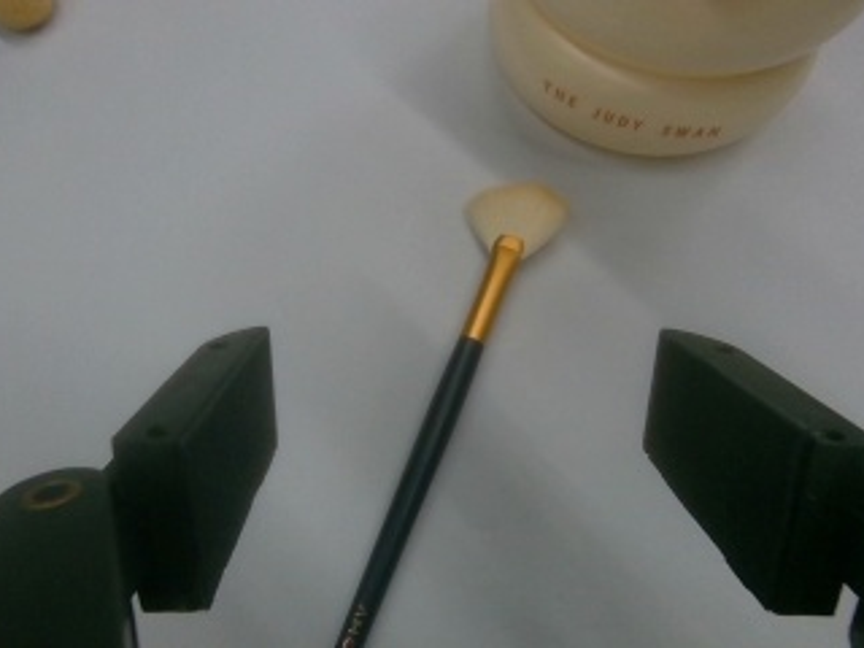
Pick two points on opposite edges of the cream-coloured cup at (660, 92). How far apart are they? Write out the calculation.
Real size ≈ 8.4 cm
Edges: (500, 62), (773, 114)
Apparent size = sqrt((773 - 500)^2 + (114 - 62)^2) = 278 px
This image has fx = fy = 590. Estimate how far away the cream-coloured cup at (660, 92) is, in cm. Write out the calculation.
Distance from the camera = focal length * real size / apparent size = 590 * 8.4 / 278 = 17.8 cm
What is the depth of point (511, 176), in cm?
19.1
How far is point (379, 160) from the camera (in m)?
0.194
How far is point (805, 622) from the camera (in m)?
0.132
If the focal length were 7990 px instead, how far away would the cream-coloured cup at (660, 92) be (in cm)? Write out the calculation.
Distance from the camera = focal length * real size / apparent size = 7990 * 8.4 / 278 = 241.4 cm
